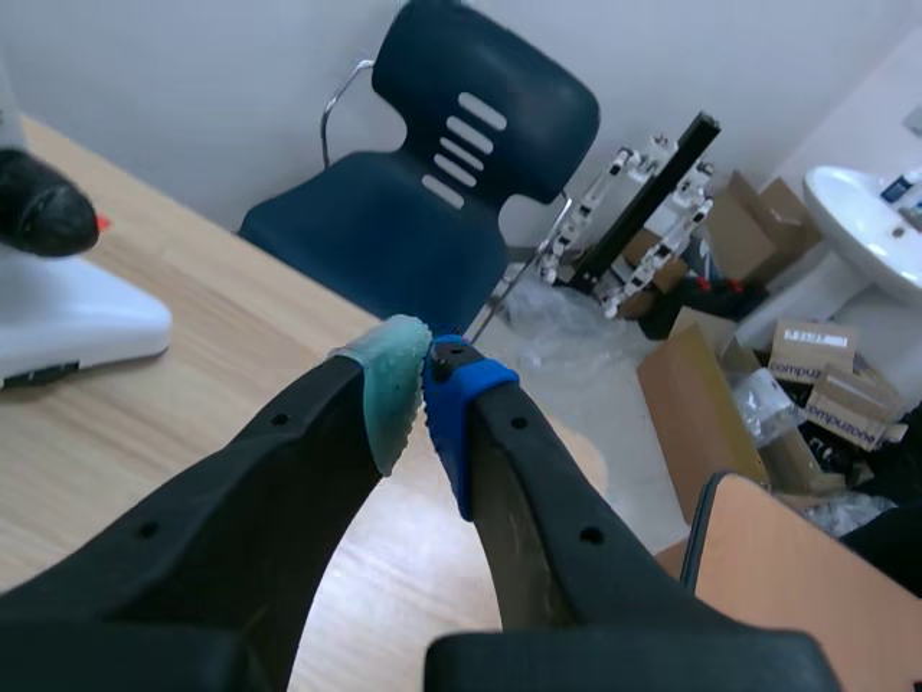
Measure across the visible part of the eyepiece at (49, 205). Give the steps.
Physical size ≈ 5.3 cm
Edges: (49, 166), (49, 257)
Size in pixels = 257 - 166 = 91 px
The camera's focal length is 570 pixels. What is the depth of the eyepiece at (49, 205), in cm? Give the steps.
Distance = focal length × physical size / size in pixels = 570 × 5.3 / 91 = 33.2 cm
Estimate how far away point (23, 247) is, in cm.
32.3
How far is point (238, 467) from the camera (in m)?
0.074
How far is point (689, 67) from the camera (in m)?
1.473
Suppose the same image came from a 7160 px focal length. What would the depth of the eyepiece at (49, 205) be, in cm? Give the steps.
Distance = focal length × physical size / size in pixels = 7160 × 5.3 / 91 = 417.0 cm
